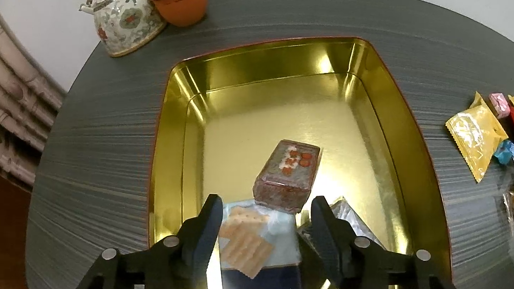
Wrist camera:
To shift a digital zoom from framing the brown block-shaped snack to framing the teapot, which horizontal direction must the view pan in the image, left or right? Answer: left
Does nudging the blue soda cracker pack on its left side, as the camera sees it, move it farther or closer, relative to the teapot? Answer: farther
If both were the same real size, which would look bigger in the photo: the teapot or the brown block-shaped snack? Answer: the brown block-shaped snack
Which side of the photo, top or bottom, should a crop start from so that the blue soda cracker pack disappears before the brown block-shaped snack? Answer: bottom
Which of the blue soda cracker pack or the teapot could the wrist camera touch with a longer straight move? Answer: the teapot
